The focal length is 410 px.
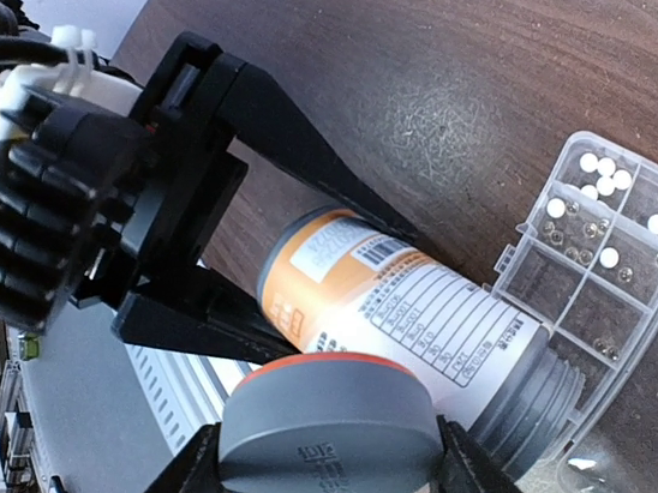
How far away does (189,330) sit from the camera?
0.126m

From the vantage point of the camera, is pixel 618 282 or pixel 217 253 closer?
pixel 618 282

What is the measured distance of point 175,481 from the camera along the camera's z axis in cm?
6.7

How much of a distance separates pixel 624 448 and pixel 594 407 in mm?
24

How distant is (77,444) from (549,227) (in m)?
0.512

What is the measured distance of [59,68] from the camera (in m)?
0.063

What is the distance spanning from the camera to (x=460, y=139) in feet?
0.624

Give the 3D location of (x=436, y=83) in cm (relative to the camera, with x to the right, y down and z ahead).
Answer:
(5.8, -8.7, 20.2)

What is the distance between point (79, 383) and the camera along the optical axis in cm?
38.7

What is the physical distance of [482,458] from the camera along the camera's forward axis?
7.3cm

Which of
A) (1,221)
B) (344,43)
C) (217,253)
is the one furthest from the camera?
(217,253)

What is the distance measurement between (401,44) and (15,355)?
0.792 m

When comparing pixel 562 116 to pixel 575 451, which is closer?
pixel 575 451

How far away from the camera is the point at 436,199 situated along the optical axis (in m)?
0.193

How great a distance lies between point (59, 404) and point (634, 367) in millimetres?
579

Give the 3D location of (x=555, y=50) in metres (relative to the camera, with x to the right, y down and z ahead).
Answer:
(0.113, -0.096, 0.165)

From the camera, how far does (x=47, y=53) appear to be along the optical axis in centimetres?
5.9

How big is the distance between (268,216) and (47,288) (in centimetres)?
21.2

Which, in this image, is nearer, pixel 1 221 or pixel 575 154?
pixel 1 221

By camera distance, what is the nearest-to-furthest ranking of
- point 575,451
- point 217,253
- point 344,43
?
point 575,451 < point 344,43 < point 217,253

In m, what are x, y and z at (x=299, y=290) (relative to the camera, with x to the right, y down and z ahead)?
(-0.009, 0.013, 0.123)

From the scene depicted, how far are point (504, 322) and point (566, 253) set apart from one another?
7.4cm

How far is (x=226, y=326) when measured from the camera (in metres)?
0.130
